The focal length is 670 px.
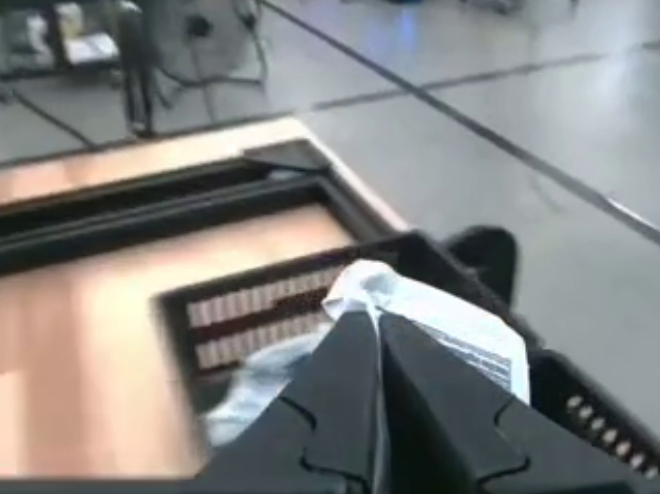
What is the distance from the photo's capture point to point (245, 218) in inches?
20.05

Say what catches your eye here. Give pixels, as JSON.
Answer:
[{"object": "white packet", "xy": [425, 317]}]

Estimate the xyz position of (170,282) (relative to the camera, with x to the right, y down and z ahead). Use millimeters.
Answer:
(-106, 23, 442)

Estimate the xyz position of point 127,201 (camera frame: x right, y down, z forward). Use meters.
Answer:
(-0.158, -0.036, 0.514)

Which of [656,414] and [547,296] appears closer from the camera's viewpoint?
[656,414]

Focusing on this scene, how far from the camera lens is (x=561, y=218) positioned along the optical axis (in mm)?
2183

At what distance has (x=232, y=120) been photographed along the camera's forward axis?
301.5 centimetres

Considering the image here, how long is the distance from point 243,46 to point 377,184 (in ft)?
5.124

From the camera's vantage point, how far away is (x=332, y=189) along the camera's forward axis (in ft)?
1.676

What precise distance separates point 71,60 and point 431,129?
192.7 centimetres

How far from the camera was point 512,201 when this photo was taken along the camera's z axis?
7.513ft

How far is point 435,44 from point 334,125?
49.94 inches

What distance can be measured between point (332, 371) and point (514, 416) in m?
0.022

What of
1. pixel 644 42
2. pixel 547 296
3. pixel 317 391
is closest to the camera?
pixel 317 391

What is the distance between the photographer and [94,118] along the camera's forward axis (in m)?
3.109

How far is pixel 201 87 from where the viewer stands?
11.225 ft

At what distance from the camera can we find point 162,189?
524 mm

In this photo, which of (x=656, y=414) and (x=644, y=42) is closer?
(x=656, y=414)
